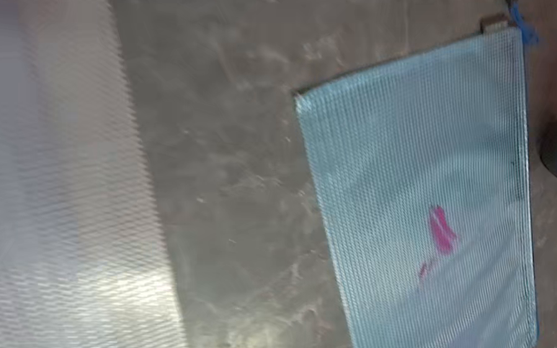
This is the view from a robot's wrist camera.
The distance from the camera to the surface at (548,70) is 382 millimeters.
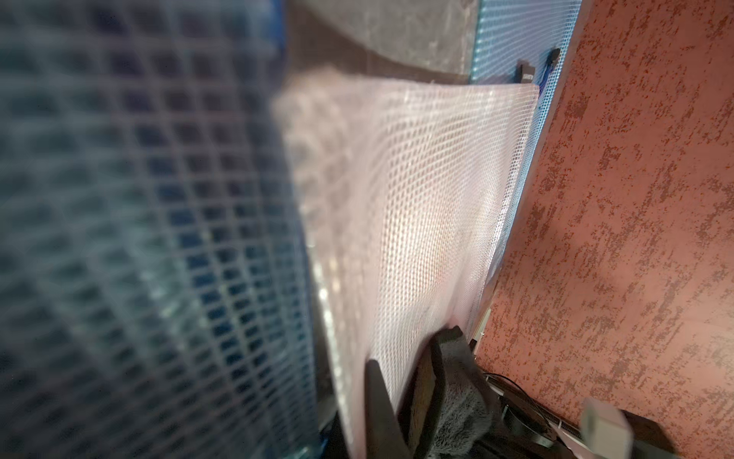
The distance from the camera to the surface at (627,272) is 509 millimeters.
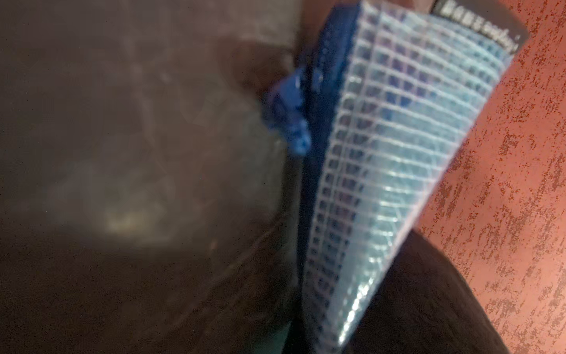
The distance from the camera to the surface at (529,251) is 481 millimeters.
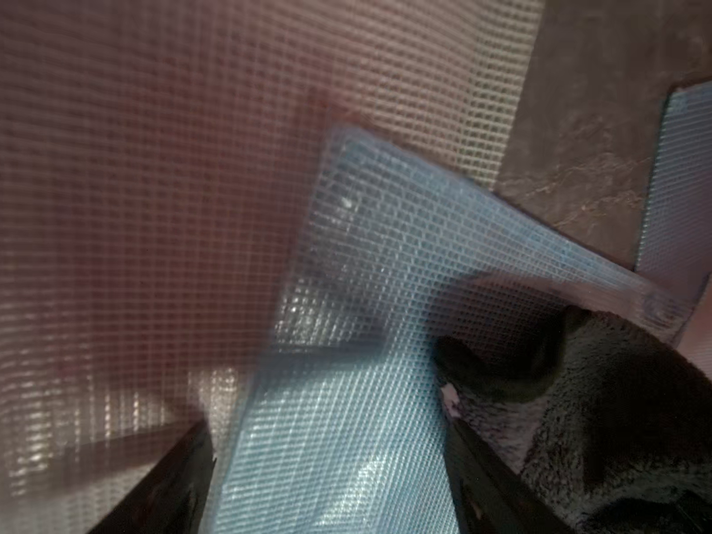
The distance from the camera to the surface at (401,73) is 90 millimeters.
